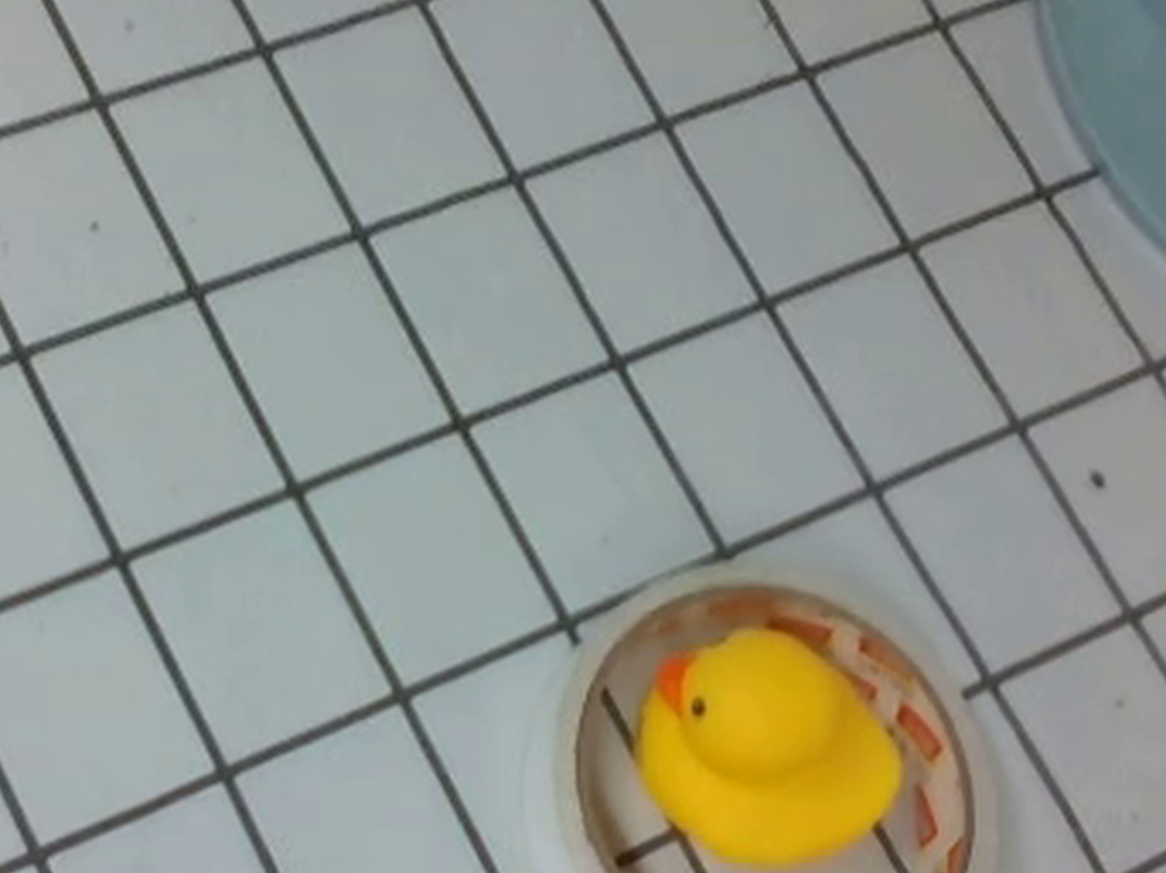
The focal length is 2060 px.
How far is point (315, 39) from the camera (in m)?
0.46
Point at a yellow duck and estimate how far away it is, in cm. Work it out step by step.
Location: (772, 762)
Endpoints: (690, 653), (831, 850)
Apparent span = sqrt((831 - 690)^2 + (850 - 653)^2) = 242 px
Physical span ≈ 4.8 cm
Depth = focal length * physical span / apparent span = 2060 * 4.8 / 242 = 40.9 cm
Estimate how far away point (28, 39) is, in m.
0.45
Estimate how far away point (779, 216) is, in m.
0.47
